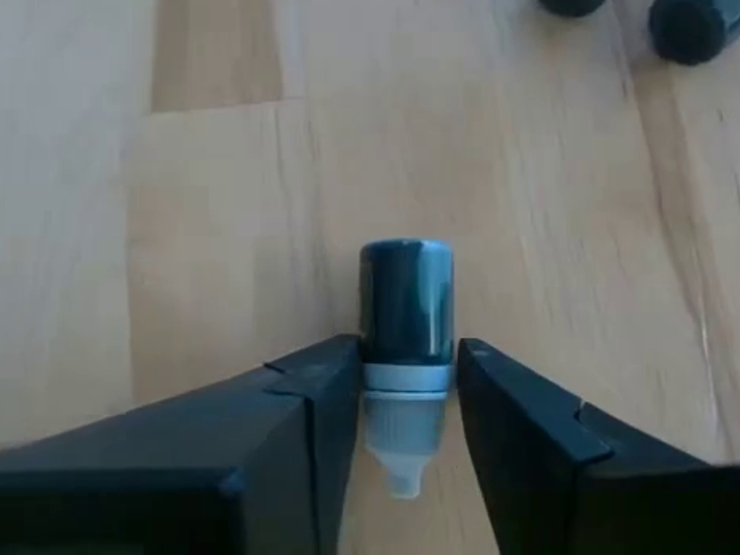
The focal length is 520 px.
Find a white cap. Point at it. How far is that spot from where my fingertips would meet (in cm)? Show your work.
Where the fingertips would meet: at (415, 358), depth: about 10.9 cm
White cap: at (404, 412), depth: about 9.1 cm
Forward = object depth - fingertip depth = 9.1 - 10.9 = -1.8 cm
Right of the fingertips: about -0.4 cm
Down from the fingertips: about 0.6 cm
Distance = sqrt(forward^2 + right^2 + down^2) = sqrt((-1.8)^2 + (-0.4)^2 + 0.6^2) = 1.9 cm
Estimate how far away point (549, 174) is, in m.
0.116
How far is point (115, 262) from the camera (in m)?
0.106
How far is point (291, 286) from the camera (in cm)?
10.8
